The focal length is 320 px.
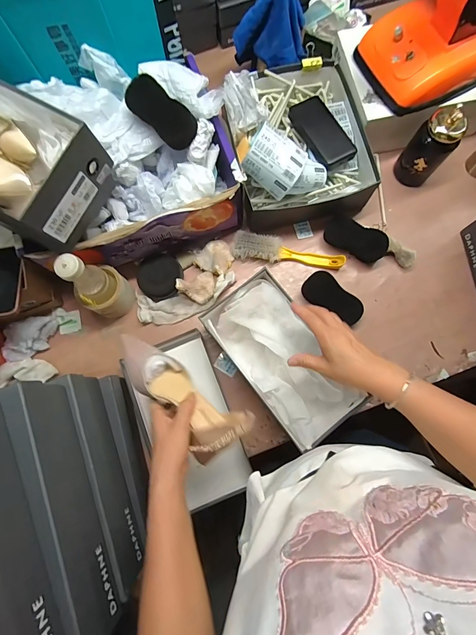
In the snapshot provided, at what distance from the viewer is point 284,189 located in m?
0.60

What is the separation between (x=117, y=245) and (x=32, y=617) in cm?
50.8

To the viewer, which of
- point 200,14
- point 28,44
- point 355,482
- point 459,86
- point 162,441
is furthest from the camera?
point 200,14

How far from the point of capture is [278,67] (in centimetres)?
67.0

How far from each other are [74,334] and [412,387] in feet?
2.02

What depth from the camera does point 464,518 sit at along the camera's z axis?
0.746ft

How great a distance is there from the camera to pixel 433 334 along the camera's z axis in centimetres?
63.4

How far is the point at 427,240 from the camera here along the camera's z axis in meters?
0.68

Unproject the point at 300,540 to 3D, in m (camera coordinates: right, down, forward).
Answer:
(0.055, 0.195, 0.277)

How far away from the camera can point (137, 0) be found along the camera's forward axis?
1.587 ft

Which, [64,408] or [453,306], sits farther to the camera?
[453,306]

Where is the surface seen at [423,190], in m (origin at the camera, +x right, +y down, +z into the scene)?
(0.411, -0.282, 0.702)

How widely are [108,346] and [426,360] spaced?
0.64m

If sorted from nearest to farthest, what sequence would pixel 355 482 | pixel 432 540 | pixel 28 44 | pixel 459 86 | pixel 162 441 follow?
pixel 432 540
pixel 355 482
pixel 162 441
pixel 28 44
pixel 459 86

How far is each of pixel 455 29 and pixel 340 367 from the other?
0.59 meters

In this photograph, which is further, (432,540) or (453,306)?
(453,306)

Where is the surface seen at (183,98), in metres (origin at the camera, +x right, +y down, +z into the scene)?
(-0.093, -0.368, 0.533)

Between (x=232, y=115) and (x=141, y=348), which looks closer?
(x=141, y=348)

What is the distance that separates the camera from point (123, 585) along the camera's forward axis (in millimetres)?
407

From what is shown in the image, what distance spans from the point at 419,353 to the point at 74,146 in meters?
0.68

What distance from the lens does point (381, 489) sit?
314mm

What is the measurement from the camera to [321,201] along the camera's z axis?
0.62 m

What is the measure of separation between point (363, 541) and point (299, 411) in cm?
29.1
